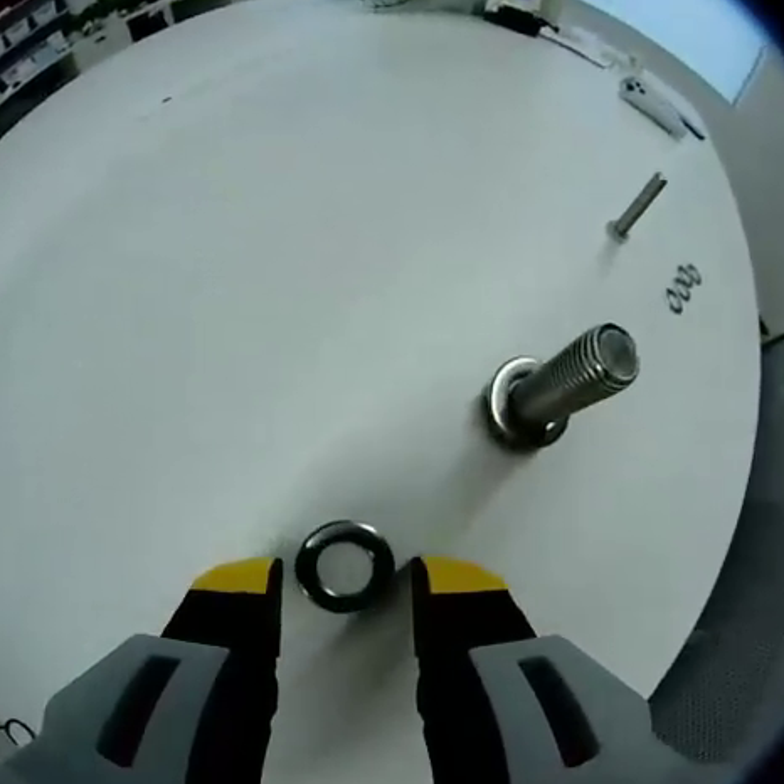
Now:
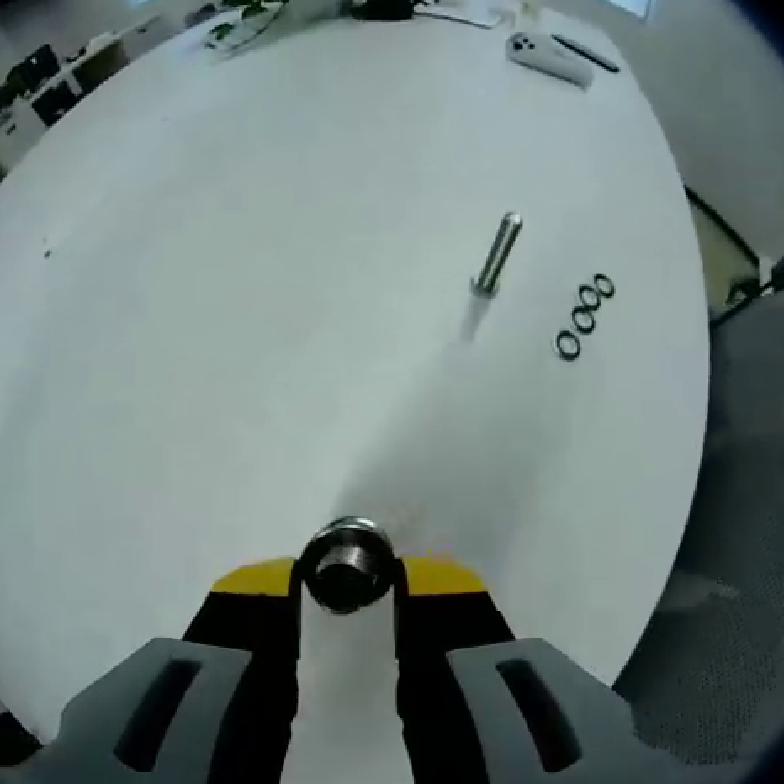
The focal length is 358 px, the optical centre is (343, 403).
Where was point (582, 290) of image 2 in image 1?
[680, 269]
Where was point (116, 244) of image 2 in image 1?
[257, 102]
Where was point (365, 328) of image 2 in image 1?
[528, 222]
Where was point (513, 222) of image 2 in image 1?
[661, 179]
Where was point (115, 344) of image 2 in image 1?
[246, 168]
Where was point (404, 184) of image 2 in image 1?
[549, 142]
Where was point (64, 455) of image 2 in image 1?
[137, 261]
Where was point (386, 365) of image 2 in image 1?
[546, 255]
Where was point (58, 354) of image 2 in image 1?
[161, 172]
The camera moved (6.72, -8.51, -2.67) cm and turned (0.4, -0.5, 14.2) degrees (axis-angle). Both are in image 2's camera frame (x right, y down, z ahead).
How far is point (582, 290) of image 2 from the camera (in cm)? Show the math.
In image 1: (680, 269)
Lens distortion: too large to triangulate
Depth by eye: about 18.8 cm
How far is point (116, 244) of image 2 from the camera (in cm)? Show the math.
In image 1: (257, 102)
Lens distortion: too large to triangulate
Depth by eye: about 23.9 cm
